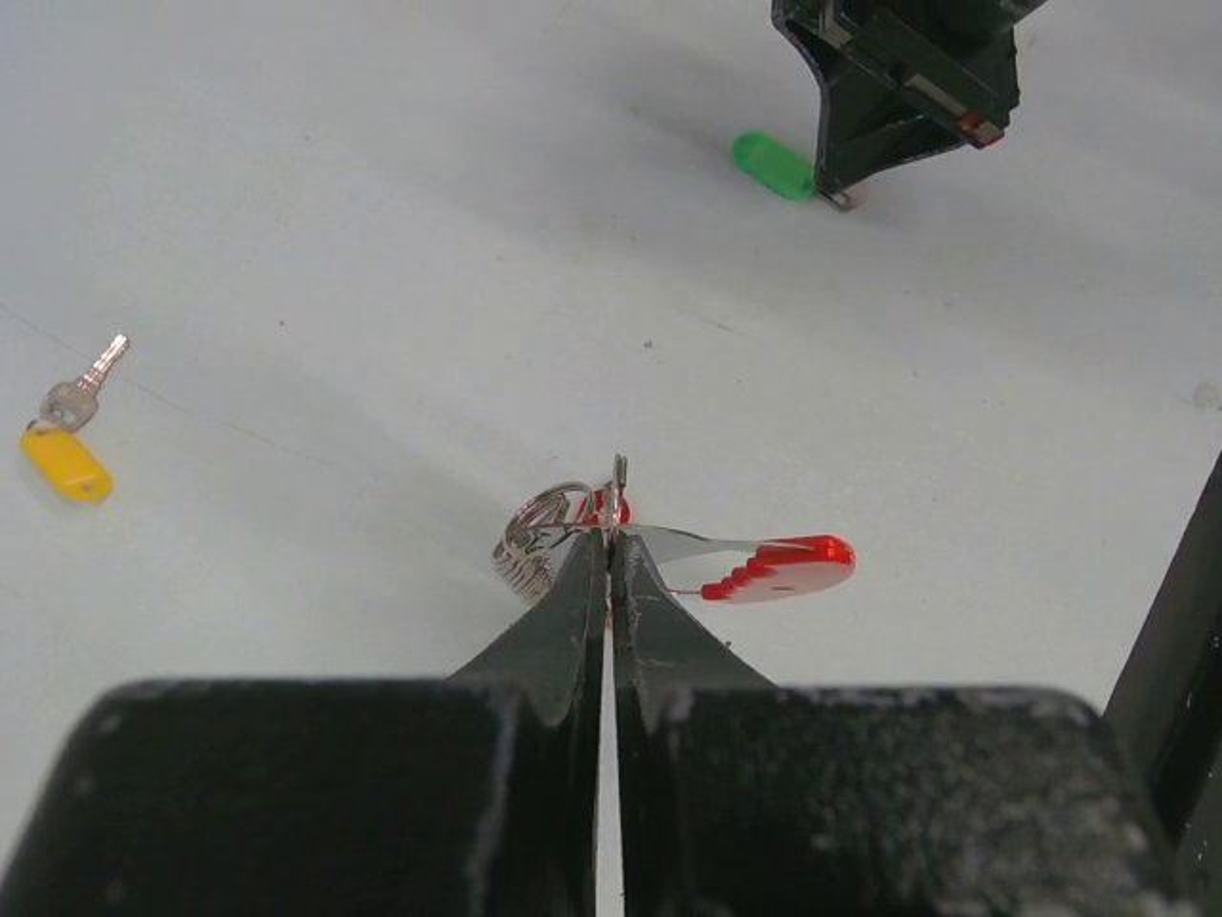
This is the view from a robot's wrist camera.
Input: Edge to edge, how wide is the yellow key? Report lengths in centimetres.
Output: About 2.2cm
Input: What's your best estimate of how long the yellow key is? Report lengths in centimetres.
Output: About 4.7cm
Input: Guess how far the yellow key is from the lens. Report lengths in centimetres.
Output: About 34.3cm
